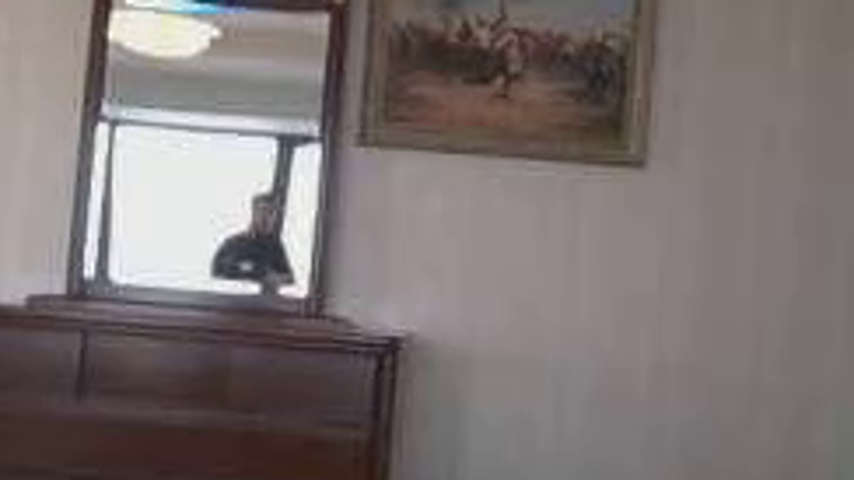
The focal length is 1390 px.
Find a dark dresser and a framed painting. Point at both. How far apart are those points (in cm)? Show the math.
Dark dresser: pixel (82, 422), depth ≈ 324.4 cm
Framed painting: pixel (509, 47), depth ≈ 374.0 cm
Difference across the image ≈ 138.8 cm
Depth difference = 374.0 - 324.4 = 49.6 cm
Distance = √(difference across the image² + depth difference²) = √(138.8² + 49.6²) = 147.4 cm
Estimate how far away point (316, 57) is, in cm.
370.0
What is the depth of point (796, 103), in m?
3.77
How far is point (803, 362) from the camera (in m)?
3.74
